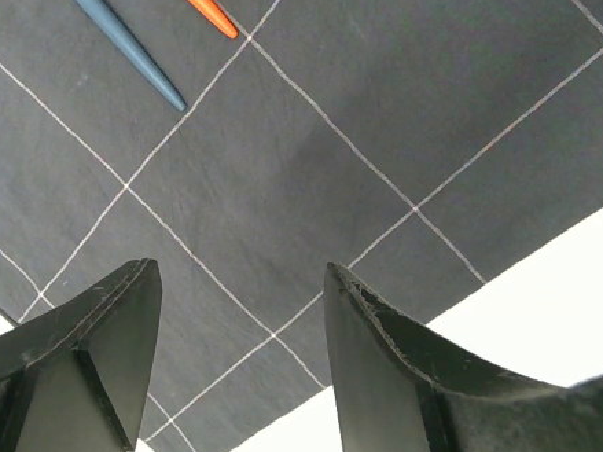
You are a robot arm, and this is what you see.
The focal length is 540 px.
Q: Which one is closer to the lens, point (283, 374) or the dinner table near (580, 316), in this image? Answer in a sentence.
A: In the comparison between point (283, 374) and the dinner table near (580, 316), the closer to the camera is the dinner table near (580, 316).
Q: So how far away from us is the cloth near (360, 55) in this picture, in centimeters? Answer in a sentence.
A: The cloth near (360, 55) lies at roughly 20.2 cm from the camera.
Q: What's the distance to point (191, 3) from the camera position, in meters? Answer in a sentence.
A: From where the picture was taken, point (191, 3) is about 0.209 m away.
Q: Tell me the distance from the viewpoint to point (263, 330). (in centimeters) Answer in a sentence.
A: The estimated depth of point (263, 330) from the camera is 25.2 cm.
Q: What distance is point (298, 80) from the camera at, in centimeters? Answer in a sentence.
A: Point (298, 80) appears at a camera distance of 21.0 cm.
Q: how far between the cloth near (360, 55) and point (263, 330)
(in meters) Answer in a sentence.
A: Point (263, 330) lies at a distance from the cloth near (360, 55) of about 0.129 m.
